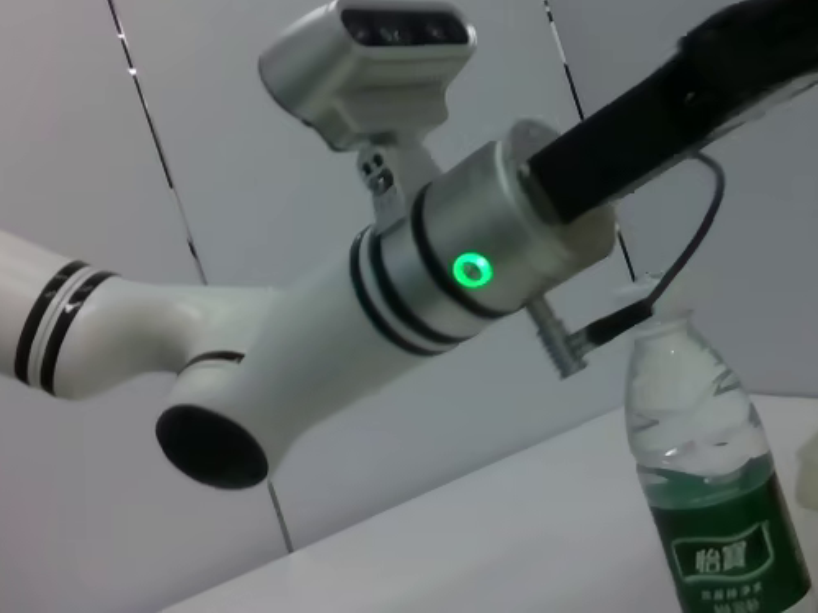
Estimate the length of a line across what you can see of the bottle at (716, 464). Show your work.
Real span ≈ 5.8 cm
Edge pixels: (643, 488), (769, 448)
Span in pixels = √((769 - 643)² + (488 - 448)²) = 132 px
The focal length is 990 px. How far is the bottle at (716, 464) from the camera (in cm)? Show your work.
Depth = focal length · real span / span in pixels = 990 · 5.8 / 132 = 43.5 cm
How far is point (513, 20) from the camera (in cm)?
100.2
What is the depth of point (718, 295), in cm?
90.5
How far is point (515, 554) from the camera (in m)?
0.681
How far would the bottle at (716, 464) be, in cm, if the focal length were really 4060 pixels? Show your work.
Depth = focal length · real span / span in pixels = 4060 · 5.8 / 132 = 178.4 cm
